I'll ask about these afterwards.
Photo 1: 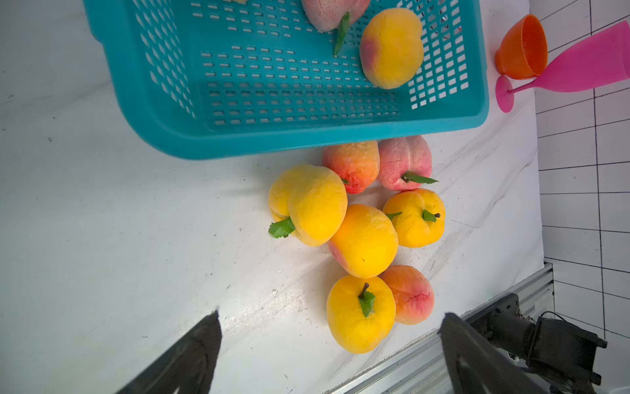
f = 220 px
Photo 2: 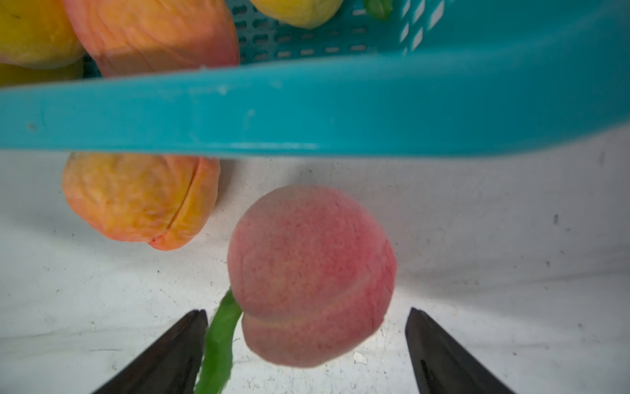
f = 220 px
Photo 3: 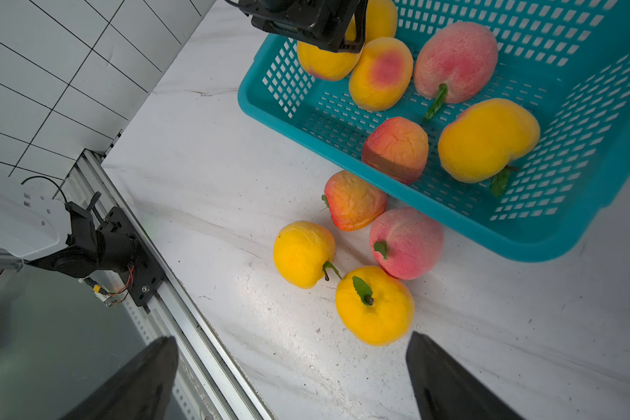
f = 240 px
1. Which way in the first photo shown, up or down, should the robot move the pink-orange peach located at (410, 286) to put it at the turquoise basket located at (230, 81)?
up
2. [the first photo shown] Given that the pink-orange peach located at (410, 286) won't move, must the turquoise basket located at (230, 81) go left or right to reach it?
right
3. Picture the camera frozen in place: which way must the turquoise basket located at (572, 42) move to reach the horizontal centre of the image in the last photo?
left
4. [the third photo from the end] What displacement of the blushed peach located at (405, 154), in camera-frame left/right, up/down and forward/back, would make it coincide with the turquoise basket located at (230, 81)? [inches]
left: 7.6 in / up: 2.6 in / back: 1.1 in
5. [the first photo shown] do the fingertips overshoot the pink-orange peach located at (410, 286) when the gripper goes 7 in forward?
yes
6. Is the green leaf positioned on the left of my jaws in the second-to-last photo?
yes
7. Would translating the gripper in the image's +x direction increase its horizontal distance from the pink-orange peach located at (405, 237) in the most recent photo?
no
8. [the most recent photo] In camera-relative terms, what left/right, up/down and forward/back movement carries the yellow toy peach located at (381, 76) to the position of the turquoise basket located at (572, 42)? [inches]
right: 7.3 in / up: 0.6 in / back: 1.4 in
